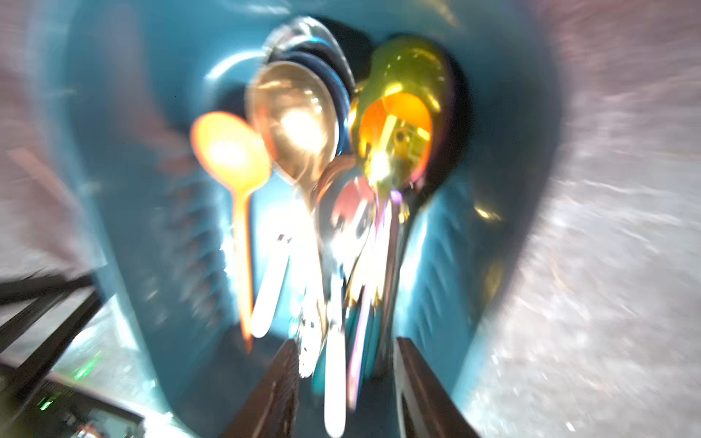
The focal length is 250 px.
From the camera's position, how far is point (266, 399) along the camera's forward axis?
0.218ft

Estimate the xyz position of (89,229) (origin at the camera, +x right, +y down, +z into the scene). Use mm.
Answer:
(-105, 6, 100)

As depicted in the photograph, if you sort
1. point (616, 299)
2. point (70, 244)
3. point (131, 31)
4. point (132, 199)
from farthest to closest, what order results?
point (70, 244)
point (616, 299)
point (132, 199)
point (131, 31)

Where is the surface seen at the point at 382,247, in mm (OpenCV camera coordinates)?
(19, 16, 128)

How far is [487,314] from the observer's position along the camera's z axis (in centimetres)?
8.8

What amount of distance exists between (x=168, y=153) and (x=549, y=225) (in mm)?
212

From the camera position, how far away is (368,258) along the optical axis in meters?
0.136

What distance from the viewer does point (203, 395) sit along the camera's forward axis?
0.558ft

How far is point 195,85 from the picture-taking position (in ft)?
0.417

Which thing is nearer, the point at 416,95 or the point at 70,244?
the point at 416,95

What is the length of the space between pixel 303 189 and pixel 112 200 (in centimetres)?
8.1

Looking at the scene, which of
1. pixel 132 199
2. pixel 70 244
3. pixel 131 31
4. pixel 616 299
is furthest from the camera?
pixel 70 244

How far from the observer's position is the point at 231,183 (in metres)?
0.144

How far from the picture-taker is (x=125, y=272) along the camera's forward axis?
115 mm

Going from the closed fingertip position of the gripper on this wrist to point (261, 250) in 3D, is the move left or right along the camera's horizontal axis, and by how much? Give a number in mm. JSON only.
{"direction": "left", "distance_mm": 59}

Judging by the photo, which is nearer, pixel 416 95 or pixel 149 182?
pixel 416 95

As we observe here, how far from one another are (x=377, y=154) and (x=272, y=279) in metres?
0.111

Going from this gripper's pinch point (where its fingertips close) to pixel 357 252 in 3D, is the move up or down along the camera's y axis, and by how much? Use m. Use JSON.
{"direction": "up", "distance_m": 0.031}

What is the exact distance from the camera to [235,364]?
0.196 meters

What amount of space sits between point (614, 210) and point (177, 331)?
258 mm

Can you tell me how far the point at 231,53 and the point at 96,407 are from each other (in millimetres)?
410

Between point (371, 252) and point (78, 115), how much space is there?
0.426 ft

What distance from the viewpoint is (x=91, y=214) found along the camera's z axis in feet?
0.323

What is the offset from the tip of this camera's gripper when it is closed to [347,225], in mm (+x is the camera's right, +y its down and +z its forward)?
(0, -45, 40)

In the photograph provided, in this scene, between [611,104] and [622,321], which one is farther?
[622,321]

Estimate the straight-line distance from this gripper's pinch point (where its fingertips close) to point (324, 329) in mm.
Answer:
71

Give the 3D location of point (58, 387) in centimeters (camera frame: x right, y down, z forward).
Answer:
(-33.6, 19.0, 28.8)
